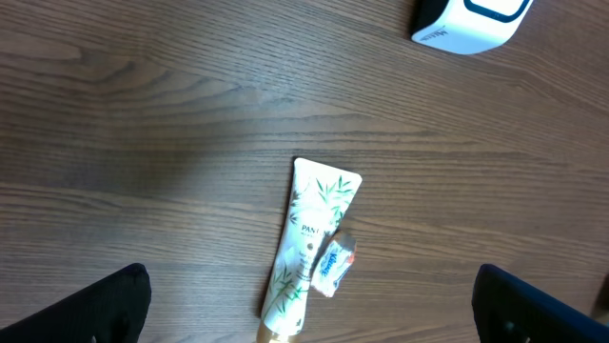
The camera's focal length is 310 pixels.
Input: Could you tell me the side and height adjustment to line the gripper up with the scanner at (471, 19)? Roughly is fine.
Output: Right 6 inches, then up 3 inches
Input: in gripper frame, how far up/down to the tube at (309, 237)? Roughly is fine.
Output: Down 5 inches
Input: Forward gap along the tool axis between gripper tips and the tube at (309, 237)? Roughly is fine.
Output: About 7 inches
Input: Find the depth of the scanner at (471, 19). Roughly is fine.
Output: About 11 inches
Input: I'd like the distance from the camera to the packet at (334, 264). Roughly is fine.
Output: About 13 inches
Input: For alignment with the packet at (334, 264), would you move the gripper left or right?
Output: Right
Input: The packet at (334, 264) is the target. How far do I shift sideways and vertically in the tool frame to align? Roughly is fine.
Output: Right 1 inch, then down 6 inches
